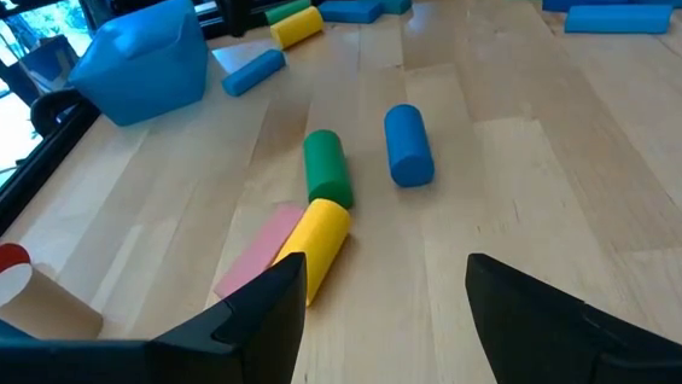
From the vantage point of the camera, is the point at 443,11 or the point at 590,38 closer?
the point at 590,38

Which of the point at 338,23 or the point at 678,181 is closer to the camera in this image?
the point at 678,181

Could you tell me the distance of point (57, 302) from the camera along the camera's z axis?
0.229 meters

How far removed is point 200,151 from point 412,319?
0.864ft

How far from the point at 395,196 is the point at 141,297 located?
18.9cm

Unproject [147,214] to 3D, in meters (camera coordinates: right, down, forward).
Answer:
(-0.163, 0.019, 0.329)

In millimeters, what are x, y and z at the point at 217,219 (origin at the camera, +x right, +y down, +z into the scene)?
(-96, 21, 303)

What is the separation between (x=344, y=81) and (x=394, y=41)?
0.084 m

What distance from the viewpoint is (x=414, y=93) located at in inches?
14.05

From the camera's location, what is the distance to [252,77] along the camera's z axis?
0.439m

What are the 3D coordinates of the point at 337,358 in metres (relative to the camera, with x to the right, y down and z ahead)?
(-0.002, 0.088, 0.204)

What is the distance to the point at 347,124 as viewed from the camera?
348mm

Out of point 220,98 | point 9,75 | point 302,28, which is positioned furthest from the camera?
point 9,75

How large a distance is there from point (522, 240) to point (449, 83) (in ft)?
0.589

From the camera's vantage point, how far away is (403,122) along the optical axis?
0.923ft

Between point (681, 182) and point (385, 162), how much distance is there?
0.182 meters

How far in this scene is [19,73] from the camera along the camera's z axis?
228.1 centimetres

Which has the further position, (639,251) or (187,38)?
(187,38)

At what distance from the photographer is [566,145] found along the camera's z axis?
0.269 metres

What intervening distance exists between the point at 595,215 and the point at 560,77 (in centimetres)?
14.8

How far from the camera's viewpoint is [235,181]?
1.085 ft

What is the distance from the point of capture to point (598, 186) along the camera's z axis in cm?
23.9

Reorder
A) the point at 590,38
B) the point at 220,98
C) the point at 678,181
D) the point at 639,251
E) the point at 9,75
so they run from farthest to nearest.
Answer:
the point at 9,75 > the point at 220,98 > the point at 590,38 > the point at 678,181 > the point at 639,251
